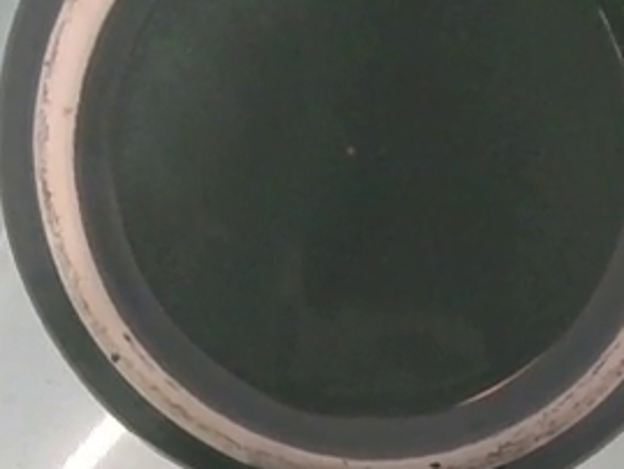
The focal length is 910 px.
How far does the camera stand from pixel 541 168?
4.10 inches

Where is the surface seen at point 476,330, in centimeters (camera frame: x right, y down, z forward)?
(1.9, 1.1, 10.5)

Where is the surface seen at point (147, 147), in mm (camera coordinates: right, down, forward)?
(-19, -10, 108)

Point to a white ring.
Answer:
(376, 156)

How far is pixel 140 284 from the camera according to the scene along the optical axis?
4.23 inches

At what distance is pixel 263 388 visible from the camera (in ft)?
0.35

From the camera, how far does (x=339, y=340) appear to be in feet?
0.35

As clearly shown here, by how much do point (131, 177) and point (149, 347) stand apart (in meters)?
0.02

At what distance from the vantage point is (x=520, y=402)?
4.09 inches

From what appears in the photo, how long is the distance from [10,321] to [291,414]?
0.339 ft

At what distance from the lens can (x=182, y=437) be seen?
0.349ft

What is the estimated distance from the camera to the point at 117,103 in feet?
0.35

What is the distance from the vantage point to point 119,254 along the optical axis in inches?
4.23

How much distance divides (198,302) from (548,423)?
4.3 centimetres

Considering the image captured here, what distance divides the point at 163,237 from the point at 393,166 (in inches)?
1.09
